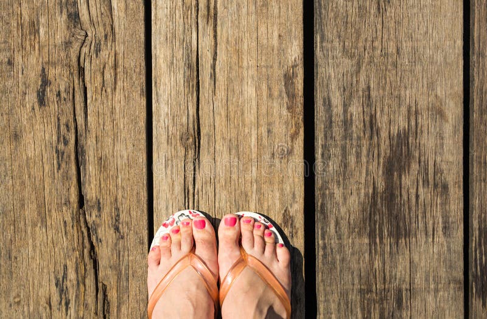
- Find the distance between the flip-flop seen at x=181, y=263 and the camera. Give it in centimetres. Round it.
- 55 centimetres
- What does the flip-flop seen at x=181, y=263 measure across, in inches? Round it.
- 3 inches
